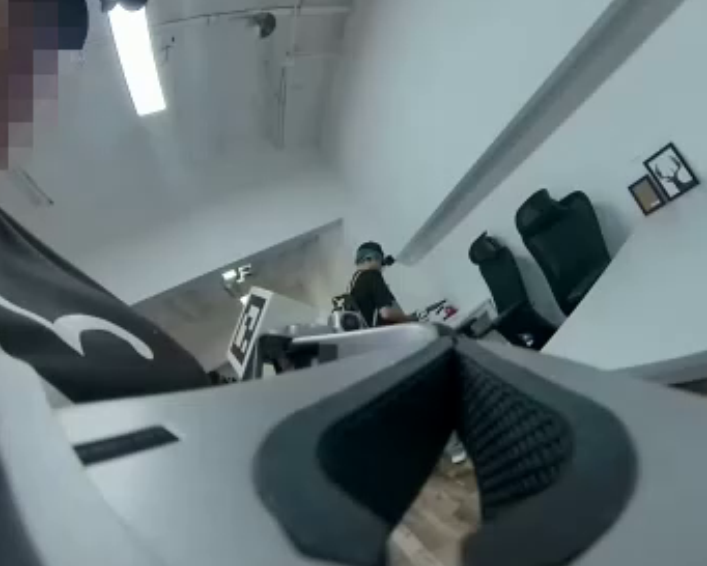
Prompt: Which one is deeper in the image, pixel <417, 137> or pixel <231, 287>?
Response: Pixel <231, 287>

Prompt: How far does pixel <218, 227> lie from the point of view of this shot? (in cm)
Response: 300 cm

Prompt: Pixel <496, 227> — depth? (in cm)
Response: 171 cm

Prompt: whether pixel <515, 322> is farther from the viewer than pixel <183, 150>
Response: No

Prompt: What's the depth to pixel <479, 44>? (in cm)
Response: 105 cm

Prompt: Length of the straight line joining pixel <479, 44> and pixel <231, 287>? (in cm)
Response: 554 cm

